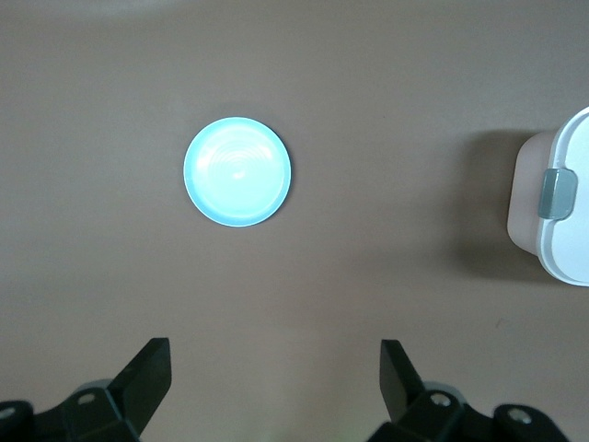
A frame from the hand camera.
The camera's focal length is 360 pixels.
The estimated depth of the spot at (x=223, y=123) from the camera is 60.1 cm.
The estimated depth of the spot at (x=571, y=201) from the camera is 45.1 cm.
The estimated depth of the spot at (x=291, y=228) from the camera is 63.4 cm.
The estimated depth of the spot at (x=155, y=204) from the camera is 64.1 cm.
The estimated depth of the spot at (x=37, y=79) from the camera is 62.0 cm.
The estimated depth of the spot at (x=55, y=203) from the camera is 65.1 cm.
